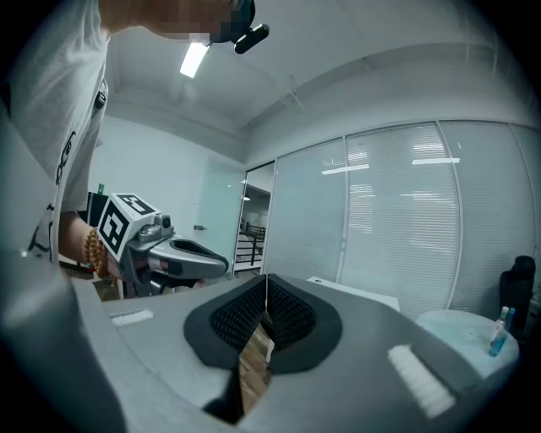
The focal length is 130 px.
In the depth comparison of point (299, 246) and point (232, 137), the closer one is point (299, 246).
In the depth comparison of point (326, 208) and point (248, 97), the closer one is point (326, 208).
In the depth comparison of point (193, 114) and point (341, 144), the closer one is point (341, 144).
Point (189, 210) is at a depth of 7.1 feet.
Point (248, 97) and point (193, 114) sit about 3.9 feet from each other.
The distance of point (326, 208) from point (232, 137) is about 8.7 feet.
